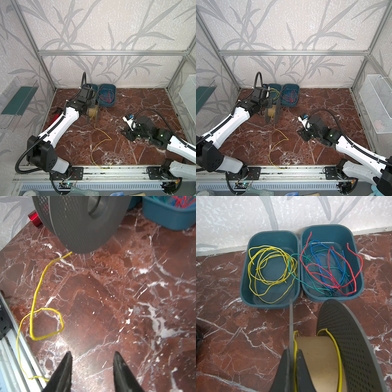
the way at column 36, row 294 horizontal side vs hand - Left
